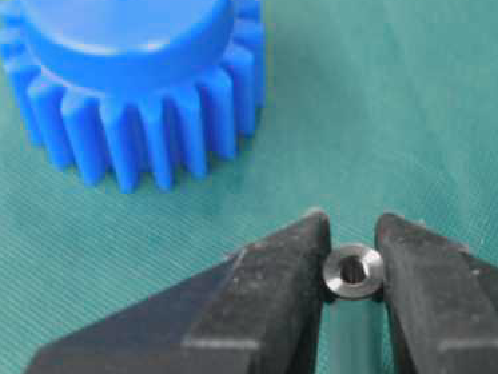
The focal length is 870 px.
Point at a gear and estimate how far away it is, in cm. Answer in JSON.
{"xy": [128, 39], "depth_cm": 19.4}
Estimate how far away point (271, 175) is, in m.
0.230
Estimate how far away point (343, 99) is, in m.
0.246
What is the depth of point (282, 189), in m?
0.228
